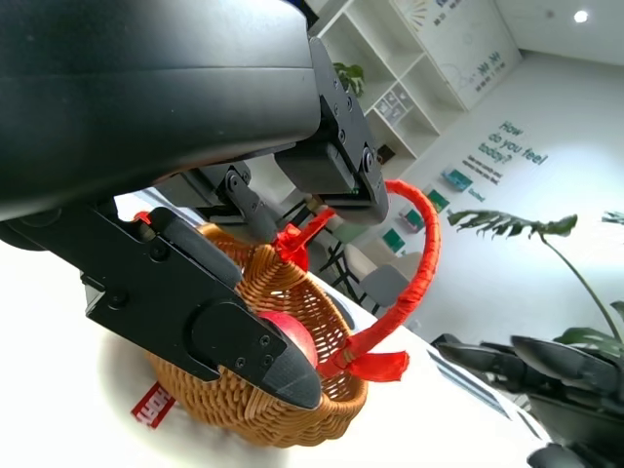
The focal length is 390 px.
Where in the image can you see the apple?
(292, 337)

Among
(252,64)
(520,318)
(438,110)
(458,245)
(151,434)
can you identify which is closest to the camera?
(252,64)

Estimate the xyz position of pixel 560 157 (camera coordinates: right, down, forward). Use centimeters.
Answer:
(194.1, -61.3, 306.4)

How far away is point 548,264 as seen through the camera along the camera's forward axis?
2705 millimetres

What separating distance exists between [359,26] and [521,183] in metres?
2.146

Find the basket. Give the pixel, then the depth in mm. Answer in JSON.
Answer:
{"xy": [234, 389], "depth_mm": 230}

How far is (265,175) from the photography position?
146.32 inches

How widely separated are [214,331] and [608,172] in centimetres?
344.2

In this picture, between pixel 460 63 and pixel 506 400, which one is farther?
pixel 460 63

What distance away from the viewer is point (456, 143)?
3928mm

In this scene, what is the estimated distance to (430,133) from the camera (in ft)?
14.044

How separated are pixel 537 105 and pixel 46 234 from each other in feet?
13.510

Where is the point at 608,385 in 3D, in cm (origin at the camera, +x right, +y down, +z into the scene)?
(14.2, 7.4, 18.6)

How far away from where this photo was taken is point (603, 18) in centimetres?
289.9

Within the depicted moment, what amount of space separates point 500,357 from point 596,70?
13.162 ft

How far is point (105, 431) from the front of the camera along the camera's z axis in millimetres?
223

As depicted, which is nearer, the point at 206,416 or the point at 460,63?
the point at 206,416

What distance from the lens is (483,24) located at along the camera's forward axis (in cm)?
374.8

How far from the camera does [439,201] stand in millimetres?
3699
